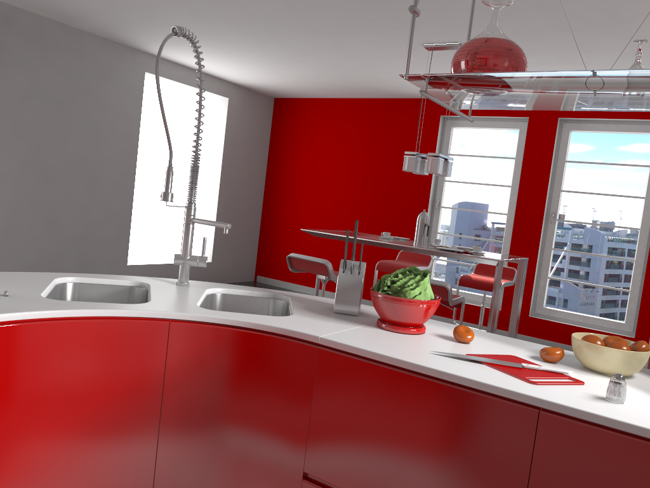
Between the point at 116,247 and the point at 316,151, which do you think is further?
the point at 316,151

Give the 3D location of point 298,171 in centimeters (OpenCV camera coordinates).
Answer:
(-36, -98, 765)

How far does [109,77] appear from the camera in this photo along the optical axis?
570cm

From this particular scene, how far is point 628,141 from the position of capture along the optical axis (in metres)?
5.60

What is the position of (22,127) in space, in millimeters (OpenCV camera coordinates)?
(-2712, -1044, 5047)

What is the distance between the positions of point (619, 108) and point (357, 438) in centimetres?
120

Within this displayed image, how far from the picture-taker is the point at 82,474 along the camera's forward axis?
5.33 feet

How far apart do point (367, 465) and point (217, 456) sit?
0.49 m

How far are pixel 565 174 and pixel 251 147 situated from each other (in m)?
3.96

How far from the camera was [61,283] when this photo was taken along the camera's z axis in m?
1.99

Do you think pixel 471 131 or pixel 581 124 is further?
pixel 471 131

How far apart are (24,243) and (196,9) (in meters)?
2.69

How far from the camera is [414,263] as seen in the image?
5.65 metres

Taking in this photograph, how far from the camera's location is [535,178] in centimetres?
597

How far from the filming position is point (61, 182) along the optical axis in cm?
543

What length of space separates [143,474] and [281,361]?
547 mm

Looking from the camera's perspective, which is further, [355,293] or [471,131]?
[471,131]

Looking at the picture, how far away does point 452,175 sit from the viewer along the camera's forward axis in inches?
260

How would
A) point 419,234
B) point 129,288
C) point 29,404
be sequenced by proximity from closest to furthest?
point 29,404, point 129,288, point 419,234

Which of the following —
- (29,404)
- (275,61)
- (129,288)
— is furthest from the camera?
(275,61)

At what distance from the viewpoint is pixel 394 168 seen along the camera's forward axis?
22.5 ft

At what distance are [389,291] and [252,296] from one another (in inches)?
25.5

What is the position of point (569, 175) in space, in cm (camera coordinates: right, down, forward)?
(256, -72, 591)
